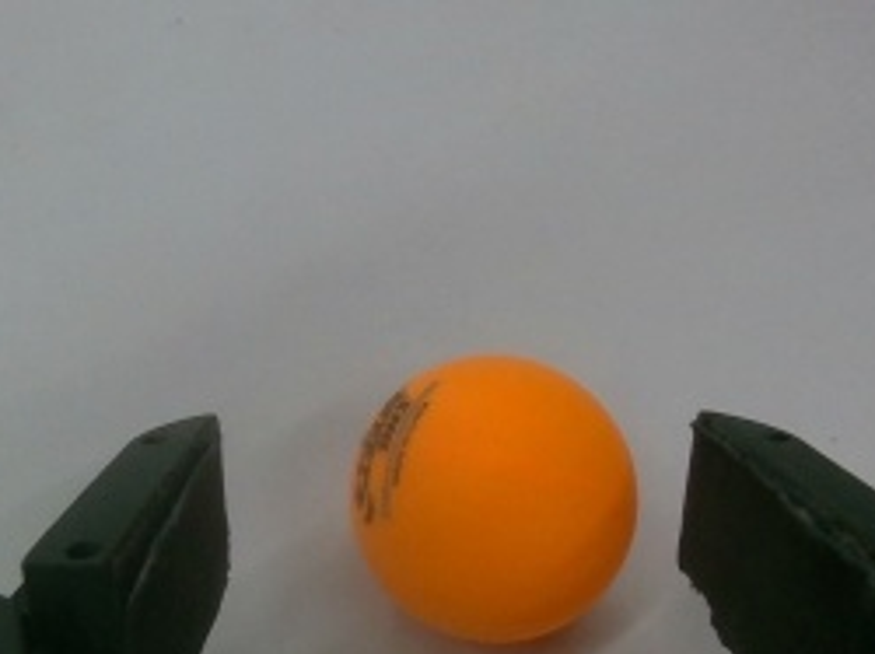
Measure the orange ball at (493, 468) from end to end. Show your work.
Actual size ≈ 3.8 cm
Edges: (493, 358), (493, 645)
Size in the image = 645 - 358 = 287 px
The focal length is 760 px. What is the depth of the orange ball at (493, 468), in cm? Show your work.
Depth = focal length · actual size / size in the image = 760 · 3.8 / 287 = 10.1 cm
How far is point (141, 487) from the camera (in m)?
0.078
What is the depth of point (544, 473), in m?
0.094
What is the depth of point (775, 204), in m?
0.175
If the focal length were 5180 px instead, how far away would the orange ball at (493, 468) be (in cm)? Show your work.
Depth = focal length · actual size / size in the image = 5180 · 3.8 / 287 = 68.6 cm
